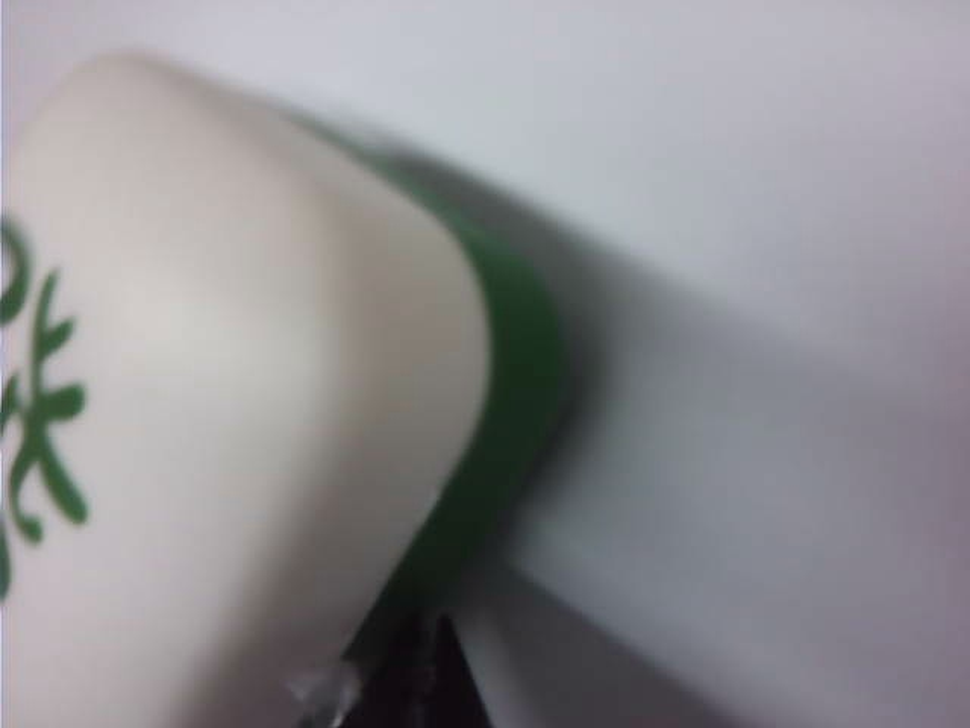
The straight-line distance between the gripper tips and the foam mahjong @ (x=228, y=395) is 4.5 cm.
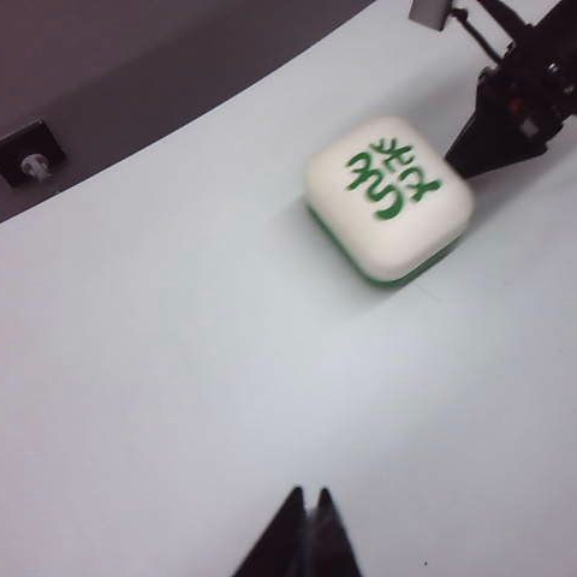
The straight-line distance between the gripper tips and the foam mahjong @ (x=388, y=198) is 27.1 cm.
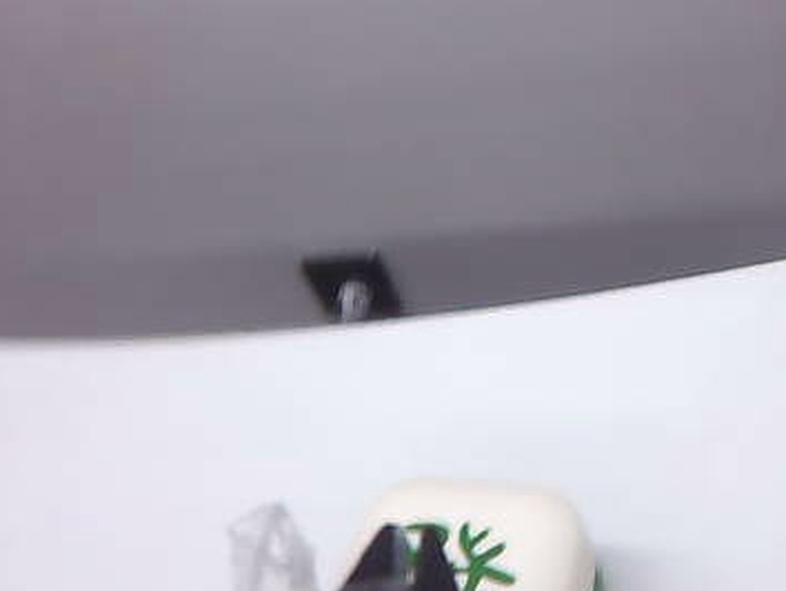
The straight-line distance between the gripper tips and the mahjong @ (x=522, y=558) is 26.4 cm.
